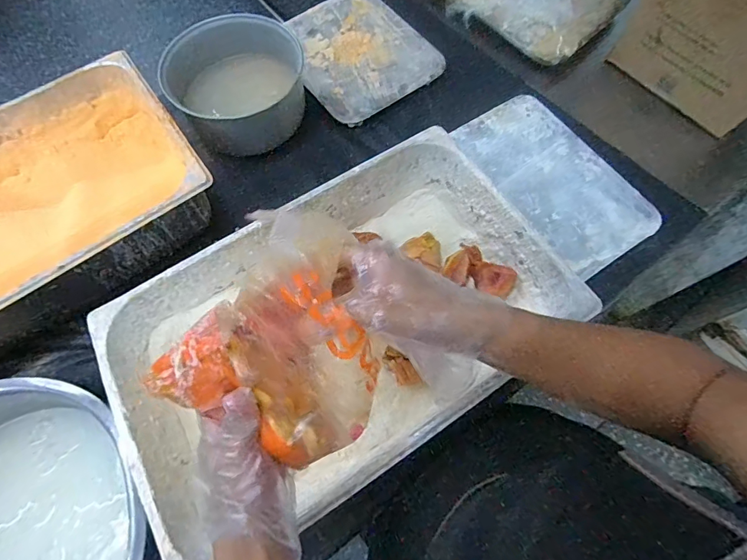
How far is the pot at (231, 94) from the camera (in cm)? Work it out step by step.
Endpoints: (159, 86), (304, 86)
True size ~ 25.5 cm
Size in pixels = 304 - 159 = 145 px
Focal length ~ 440 px
Depth = focal length * true size / size in pixels = 440 * 25.5 / 145 = 77.4 cm
